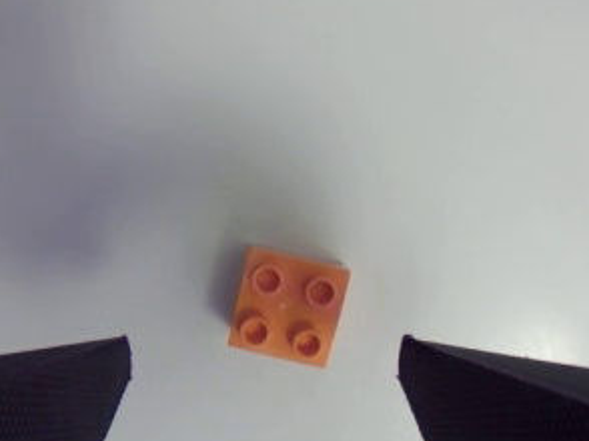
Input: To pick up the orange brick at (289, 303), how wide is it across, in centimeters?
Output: Roughly 3.3 centimeters.
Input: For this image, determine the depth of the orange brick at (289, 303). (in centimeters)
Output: Roughly 13.5 centimeters.
